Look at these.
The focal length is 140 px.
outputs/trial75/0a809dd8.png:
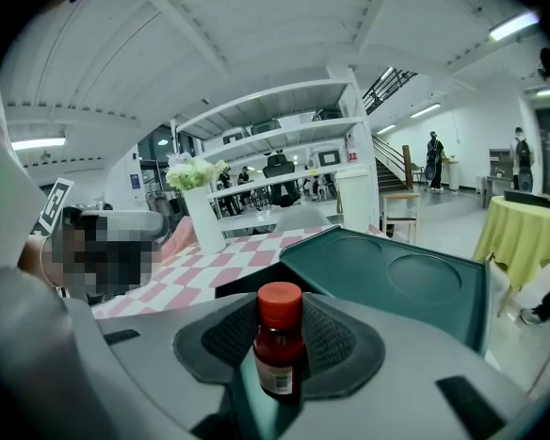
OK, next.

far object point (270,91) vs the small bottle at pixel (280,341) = Point (270,91).
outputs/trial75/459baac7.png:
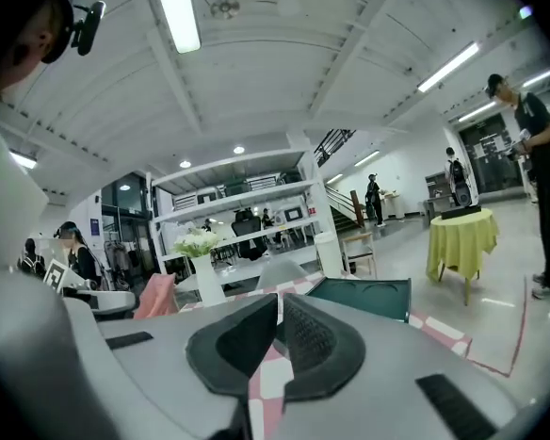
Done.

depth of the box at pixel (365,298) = 0.265 meters.
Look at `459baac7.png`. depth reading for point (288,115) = 2.203 meters.
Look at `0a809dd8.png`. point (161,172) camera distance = 4.531 meters.
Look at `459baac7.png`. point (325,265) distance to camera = 0.535 meters.
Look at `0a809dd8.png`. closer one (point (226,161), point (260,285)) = Point (260,285).
